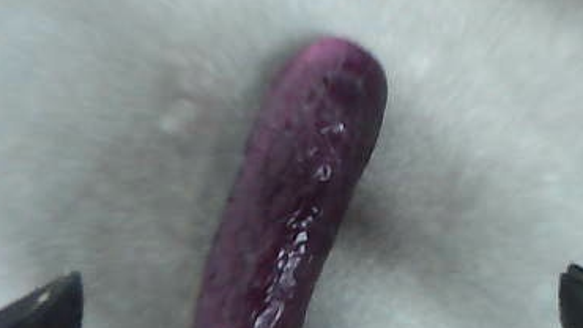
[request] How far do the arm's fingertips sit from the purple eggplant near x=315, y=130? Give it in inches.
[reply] around 4.1 inches
